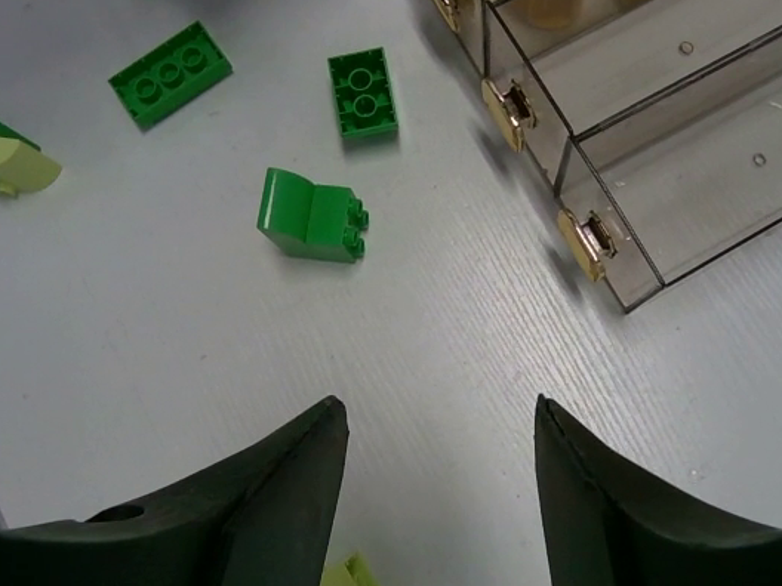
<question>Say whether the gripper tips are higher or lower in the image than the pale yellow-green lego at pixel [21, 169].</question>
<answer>In the image, the gripper tips appear lower than the pale yellow-green lego at pixel [21, 169].</answer>
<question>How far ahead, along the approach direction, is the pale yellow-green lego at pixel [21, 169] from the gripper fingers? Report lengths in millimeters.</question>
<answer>195 millimeters ahead.</answer>
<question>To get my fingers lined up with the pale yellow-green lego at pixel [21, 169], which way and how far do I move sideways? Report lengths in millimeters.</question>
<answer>241 millimeters to the left.</answer>
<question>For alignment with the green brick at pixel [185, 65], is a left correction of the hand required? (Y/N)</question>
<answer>Y</answer>
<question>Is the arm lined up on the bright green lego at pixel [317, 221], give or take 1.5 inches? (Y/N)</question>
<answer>N</answer>
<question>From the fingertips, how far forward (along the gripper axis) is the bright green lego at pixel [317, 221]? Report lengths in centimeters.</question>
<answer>15.4 centimeters more.</answer>
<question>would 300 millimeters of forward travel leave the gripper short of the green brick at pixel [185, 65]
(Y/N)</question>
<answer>N</answer>
